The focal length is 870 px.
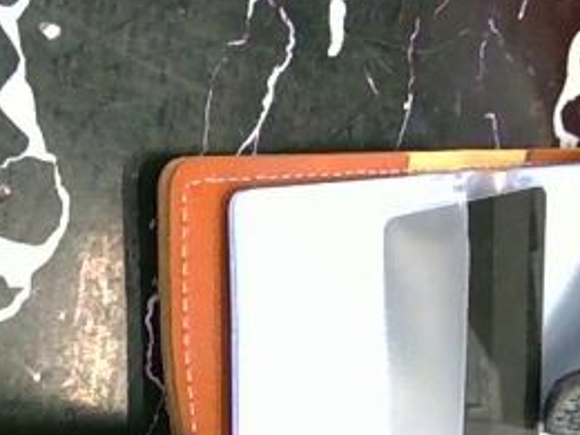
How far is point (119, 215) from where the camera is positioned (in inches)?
5.46

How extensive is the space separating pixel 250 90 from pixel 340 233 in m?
0.030

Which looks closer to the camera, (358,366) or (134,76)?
(134,76)

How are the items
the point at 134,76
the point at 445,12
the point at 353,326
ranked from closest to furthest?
the point at 134,76 < the point at 353,326 < the point at 445,12

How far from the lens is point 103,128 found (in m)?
0.136

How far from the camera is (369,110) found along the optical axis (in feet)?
0.582

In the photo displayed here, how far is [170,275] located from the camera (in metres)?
0.141

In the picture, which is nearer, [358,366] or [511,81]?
[358,366]

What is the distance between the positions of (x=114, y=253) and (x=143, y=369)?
0.068ft

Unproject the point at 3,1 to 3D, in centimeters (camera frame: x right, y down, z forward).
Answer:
(-4.0, -3.0, 12.4)

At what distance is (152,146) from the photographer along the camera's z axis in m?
0.143

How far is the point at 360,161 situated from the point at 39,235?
66 millimetres

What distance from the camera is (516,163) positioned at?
20.3cm

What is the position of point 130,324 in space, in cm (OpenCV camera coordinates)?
(-2.6, 1.8, 14.1)

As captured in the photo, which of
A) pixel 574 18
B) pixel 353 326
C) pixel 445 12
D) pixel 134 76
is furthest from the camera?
pixel 574 18

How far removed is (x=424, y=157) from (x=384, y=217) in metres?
0.021

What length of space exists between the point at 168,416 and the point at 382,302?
1.90 inches

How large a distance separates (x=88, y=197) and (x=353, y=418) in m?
0.068

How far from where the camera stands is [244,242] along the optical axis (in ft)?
0.481

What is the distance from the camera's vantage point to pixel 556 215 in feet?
0.660

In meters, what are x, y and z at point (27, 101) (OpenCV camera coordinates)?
(-0.038, -0.017, 0.127)

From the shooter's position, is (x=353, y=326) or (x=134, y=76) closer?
(x=134, y=76)

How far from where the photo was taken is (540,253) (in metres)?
0.199
